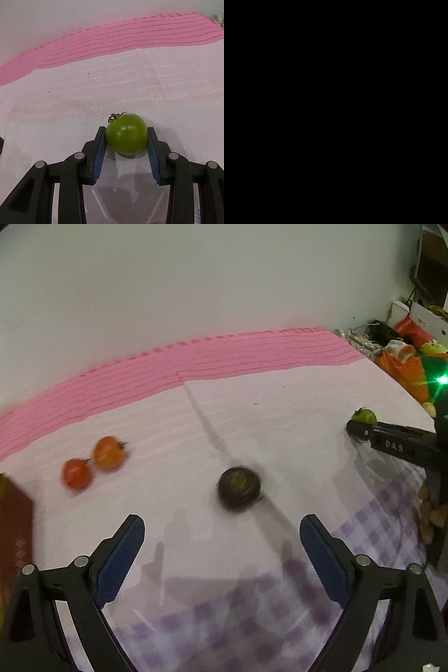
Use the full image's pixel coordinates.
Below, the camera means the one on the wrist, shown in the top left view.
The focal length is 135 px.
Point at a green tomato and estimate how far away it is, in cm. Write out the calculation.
Position in the image: (126, 133)
Edge pixels: (105, 131), (148, 136)
Span in the image = sqrt((148 - 105)**2 + (136 - 131)**2) = 43 px
Physical span ~ 3.4 cm
Depth = focal length * physical span / span in the image = 135 * 3.4 / 43 = 10.7 cm
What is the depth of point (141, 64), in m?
0.200
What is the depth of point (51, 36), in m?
0.323
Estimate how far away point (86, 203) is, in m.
0.087
